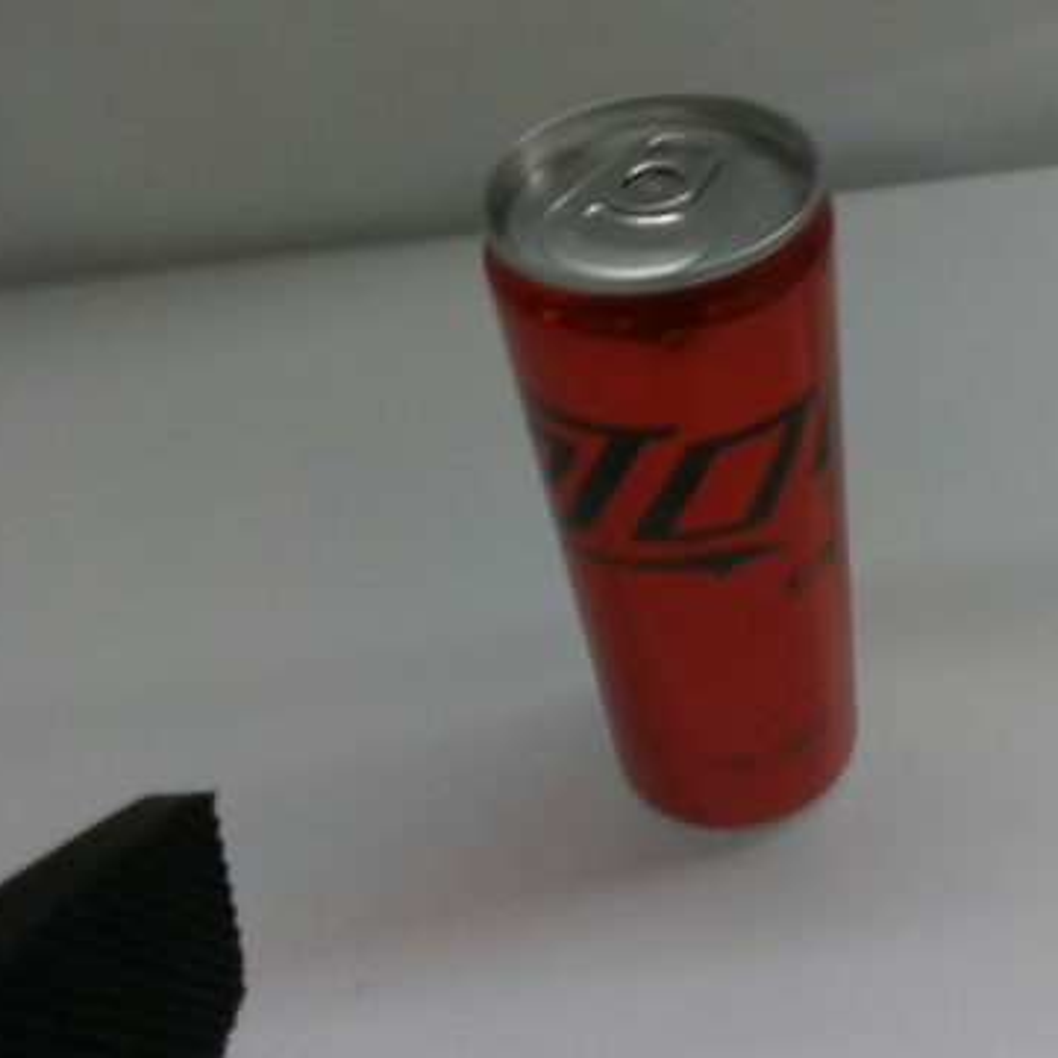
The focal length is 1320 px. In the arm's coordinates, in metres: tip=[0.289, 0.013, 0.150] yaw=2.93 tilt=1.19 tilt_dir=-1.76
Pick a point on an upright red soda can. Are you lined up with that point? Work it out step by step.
Upright red soda can: at (680, 474)
Going straight down, the gripper lands: below the picture
Gap right in the picture ≈ -0.014 m
Gap up in the picture ≈ 0.081 m
Picture right, in the arm's axes = (cos(yaw), sin(yaw)) = (cos(2.93), sin(2.93)) = (-0.978, 0.210)
Picture up, in the arm's axes = (-sin(yaw), cos(yaw)) = (-0.210, -0.978)
Move = gap right × picture right + gap up × picture up = -0.014 × (-0.978, 0.210) + 0.081 × (-0.210, -0.978) = (-0.003, -0.082) m
Goal = tip + move = (0.289, 0.013) + (-0.003, -0.082) = (0.286, -0.069) m
Distance to move = √((-0.003)² + (-0.082)²) = 0.082 m
Lined up (within 0.02 m)? 0.082 ≥ 0.02, so no
